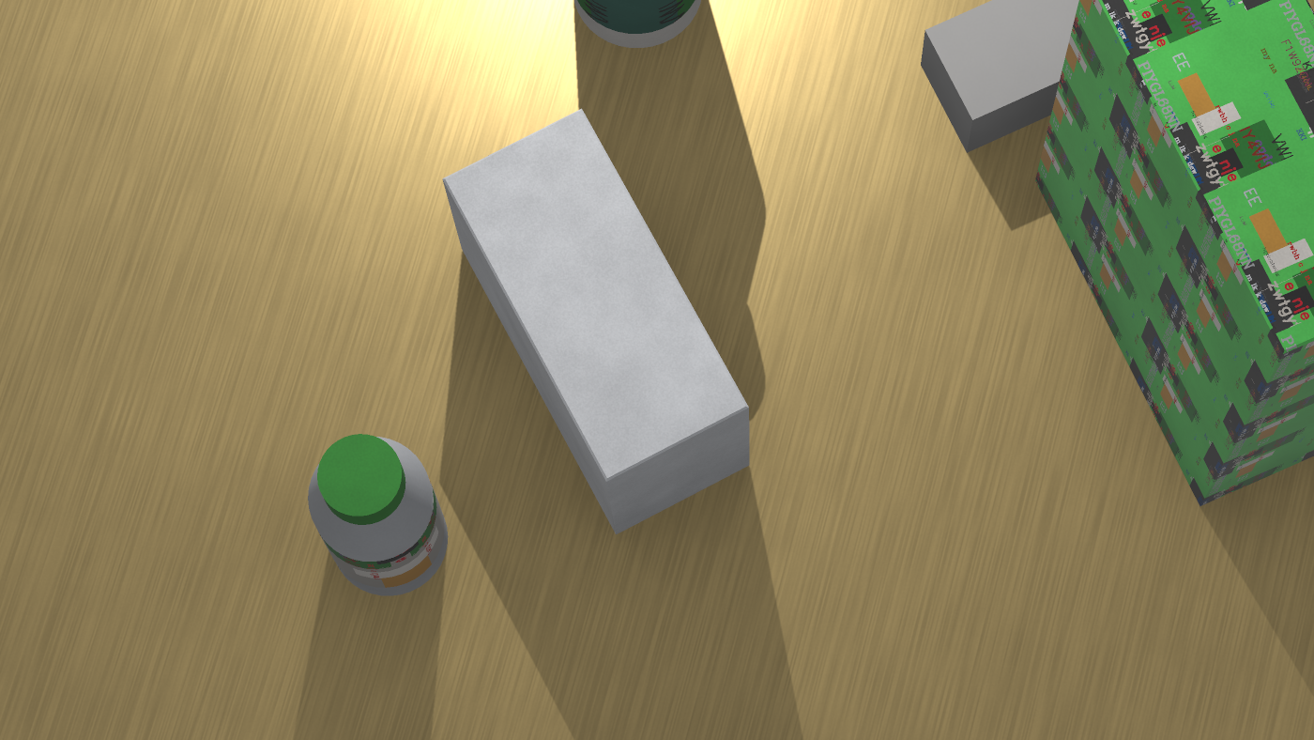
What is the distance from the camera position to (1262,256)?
3.397ft

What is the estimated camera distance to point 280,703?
1210 mm

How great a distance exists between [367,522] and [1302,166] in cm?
34.8

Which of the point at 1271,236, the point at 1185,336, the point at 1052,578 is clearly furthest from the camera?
the point at 1052,578

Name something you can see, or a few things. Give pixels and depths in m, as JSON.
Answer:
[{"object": "box", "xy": [600, 321], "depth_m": 1.162}]

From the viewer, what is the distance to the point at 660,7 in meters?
1.245

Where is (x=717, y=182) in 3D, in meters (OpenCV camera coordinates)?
(0.024, -0.074, 1.263)

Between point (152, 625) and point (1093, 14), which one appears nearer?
point (1093, 14)

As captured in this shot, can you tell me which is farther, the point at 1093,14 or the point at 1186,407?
the point at 1186,407

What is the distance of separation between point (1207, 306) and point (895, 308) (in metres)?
0.182

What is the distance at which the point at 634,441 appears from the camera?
3.769 ft

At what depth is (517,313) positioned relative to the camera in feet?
3.819

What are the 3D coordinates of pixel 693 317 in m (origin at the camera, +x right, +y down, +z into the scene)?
(0.013, -0.019, 1.161)

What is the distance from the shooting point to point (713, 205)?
126.1 cm

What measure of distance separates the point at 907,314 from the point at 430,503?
21.0 centimetres

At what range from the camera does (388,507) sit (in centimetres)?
113.3

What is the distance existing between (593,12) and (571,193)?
114 mm

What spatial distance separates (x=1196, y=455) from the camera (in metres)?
1.193
